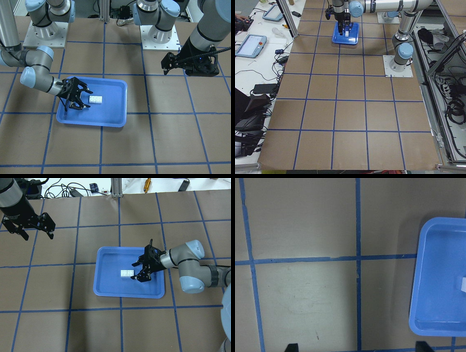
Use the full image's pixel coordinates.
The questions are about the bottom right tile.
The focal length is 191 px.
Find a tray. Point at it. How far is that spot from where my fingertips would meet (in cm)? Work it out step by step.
Where the fingertips would meet: at (355, 346), depth ≈ 16.0 cm
Tray: at (426, 302), depth ≈ 46.0 cm
Forward = object depth − fingertip depth = 46.0 − 16.0 = 30.0 cm
Right of the fingertips ≈ 19.4 cm
Down from the fingertips ≈ 0.2 cm
Distance = √(forward² + right² + down²) = √(30.0² + 19.4² + 0.2²) = 35.7 cm
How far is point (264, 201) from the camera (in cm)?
40.7
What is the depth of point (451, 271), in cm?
44.6
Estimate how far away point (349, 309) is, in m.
0.46
